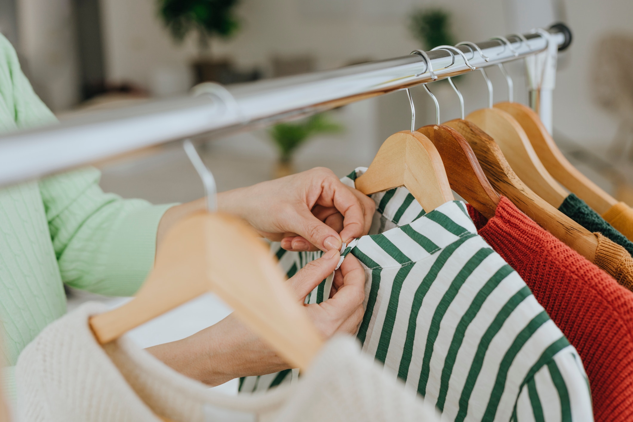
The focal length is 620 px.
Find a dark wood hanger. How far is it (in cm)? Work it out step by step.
Position in the image: (523, 192)
Opposite edges: (447, 121), (593, 258)
Size in the image = √((593 - 447)² + (258 - 121)²) = 200 px
Physical size ≈ 20.0 cm
Depth = focal length · physical size / size in the image = 620 · 20.0 / 200 = 62.0 cm
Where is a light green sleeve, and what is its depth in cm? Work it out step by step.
Position in the image: (100, 234)
Opposite edges: (52, 176), (140, 283)
Size in the image = √((140 - 52)² + (283 - 176)²) = 139 px
Physical size ≈ 17.9 cm
Depth = focal length · physical size / size in the image = 620 · 17.9 / 139 = 79.8 cm
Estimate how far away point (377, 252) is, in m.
0.579
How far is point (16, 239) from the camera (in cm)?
66.0
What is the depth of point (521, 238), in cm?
54.1
